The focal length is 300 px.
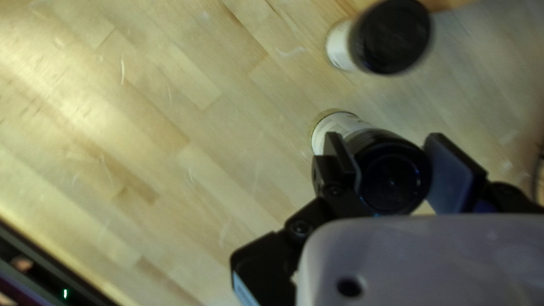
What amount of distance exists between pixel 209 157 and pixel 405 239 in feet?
0.81

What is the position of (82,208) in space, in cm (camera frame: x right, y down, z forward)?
(-19.7, 6.3, 31.7)

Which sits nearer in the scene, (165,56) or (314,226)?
(314,226)

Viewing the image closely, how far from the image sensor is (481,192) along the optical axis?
0.394 ft

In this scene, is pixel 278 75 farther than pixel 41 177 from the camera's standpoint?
No

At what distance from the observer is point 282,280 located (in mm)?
90

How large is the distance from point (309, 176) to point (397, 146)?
18.0 centimetres

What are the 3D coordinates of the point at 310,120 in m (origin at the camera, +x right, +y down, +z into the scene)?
(0.042, -0.028, 0.295)

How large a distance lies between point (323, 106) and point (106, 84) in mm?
206

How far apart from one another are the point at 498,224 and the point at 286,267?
5.9cm

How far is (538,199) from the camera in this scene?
1.003 feet

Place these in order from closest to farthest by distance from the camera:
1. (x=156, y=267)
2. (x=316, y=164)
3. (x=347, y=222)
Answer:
(x=347, y=222)
(x=316, y=164)
(x=156, y=267)

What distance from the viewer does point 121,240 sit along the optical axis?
330mm

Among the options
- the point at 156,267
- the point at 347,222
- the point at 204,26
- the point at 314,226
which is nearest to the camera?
the point at 347,222

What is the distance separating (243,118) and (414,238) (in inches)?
9.13

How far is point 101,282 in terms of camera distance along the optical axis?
1.135ft

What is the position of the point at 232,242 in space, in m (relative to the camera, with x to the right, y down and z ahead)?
(-0.039, 0.105, 0.334)

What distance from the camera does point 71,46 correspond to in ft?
0.88

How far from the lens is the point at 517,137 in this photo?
30.4cm

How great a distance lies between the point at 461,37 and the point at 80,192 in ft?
1.32

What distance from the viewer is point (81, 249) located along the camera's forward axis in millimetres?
332

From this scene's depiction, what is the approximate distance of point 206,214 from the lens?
0.32 m

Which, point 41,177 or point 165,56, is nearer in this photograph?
point 165,56
